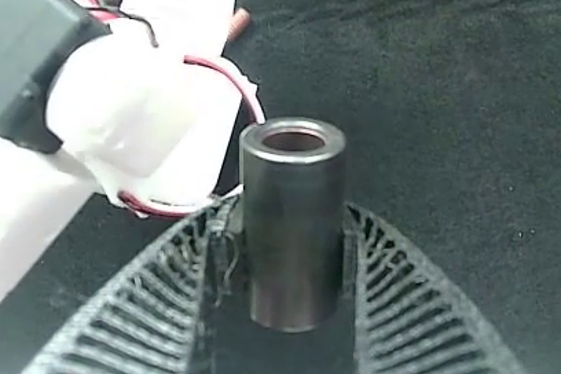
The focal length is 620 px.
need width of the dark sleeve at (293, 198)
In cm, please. Just about 1.8 cm.
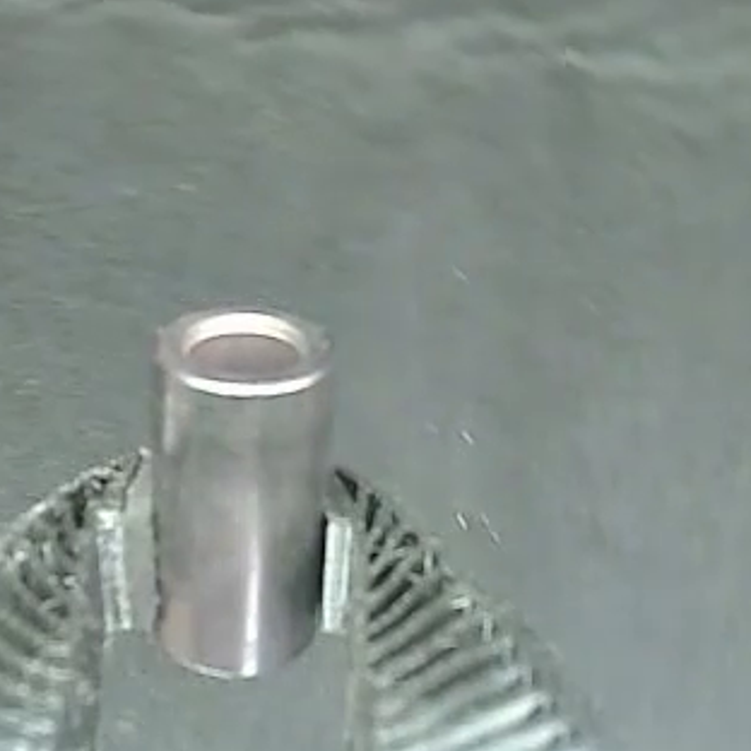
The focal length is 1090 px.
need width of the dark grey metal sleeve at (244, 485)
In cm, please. Just about 1.9 cm.
